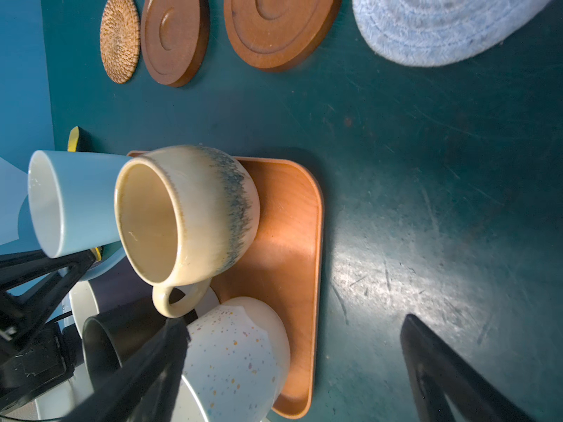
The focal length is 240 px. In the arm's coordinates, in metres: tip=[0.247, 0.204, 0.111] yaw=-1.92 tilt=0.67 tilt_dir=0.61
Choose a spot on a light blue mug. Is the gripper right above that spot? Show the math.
Light blue mug: pixel (72, 179)
Where the gripper would land: (358, 254)
Offset right in the picture ~ -0.188 m
Offset up in the picture ~ 0.052 m
Picture right, in the arm's axes = (cos(yaw), sin(yaw)) = (cos(-1.92), sin(-1.92)) = (-0.342, -0.940)
Picture up, in the arm's axes = (-sin(yaw), cos(yaw)) = (0.940, -0.342)
Move = offset right * picture right + offset up * picture up = -0.188 * (-0.342, -0.940) + 0.052 * (0.940, -0.342) = (0.113, 0.159) m
New position = tip + move = (0.247, 0.204) + (0.113, 0.159) = (0.360, 0.363) m
Distance to move = sqrt(0.113**2 + 0.159**2) = 0.195 m
Lined up (within 0.02 m)? 0.195 >= 0.02, so no
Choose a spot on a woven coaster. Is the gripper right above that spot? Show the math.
Woven coaster: pixel (119, 32)
Where the gripper would land: (358, 254)
Offset right in the picture ~ -0.325 m
Offset up in the picture ~ 0.230 m
Picture right, in the arm's axes = (cos(yaw), sin(yaw)) = (cos(-1.92), sin(-1.92)) = (-0.342, -0.940)
Picture up, in the arm's axes = (-sin(yaw), cos(yaw)) = (0.940, -0.342)
Move = offset right * picture right + offset up * picture up = -0.325 * (-0.342, -0.940) + 0.230 * (0.940, -0.342) = (0.327, 0.227) m
New position = tip + move = (0.247, 0.204) + (0.327, 0.227) = (0.574, 0.431) m
Distance to move = sqrt(0.327**2 + 0.227**2) = 0.398 m
Lined up (within 0.02 m)? 0.398 >= 0.02, so no
